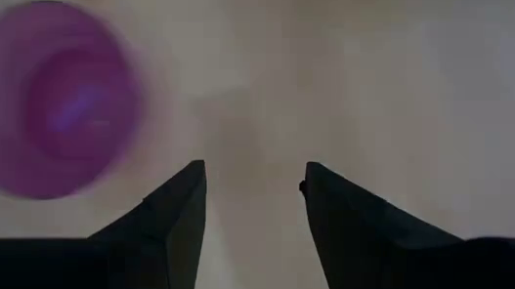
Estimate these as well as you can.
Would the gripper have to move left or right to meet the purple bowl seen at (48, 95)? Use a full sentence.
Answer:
In this image, the purple bowl seen at (48, 95) sits on the gripper's left.
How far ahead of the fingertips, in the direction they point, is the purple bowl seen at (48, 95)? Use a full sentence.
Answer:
Projected onto the approach axis, the distance from the fingertips to the purple bowl seen at (48, 95) comes to 12.5 cm.
